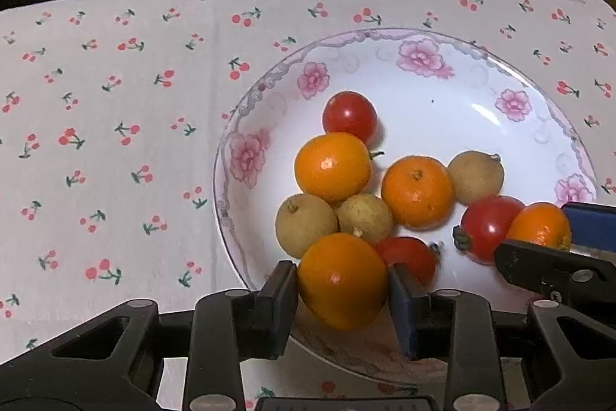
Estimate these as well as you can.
To tow the cherry-print cloth at pixel 48,191 closer to the centre of the photo, which side of it should the rope be tied to, left or right?
Right.
If the image were rotated by four quarter turns, would the cherry-print cloth at pixel 48,191 sit on the left or right?
Left.
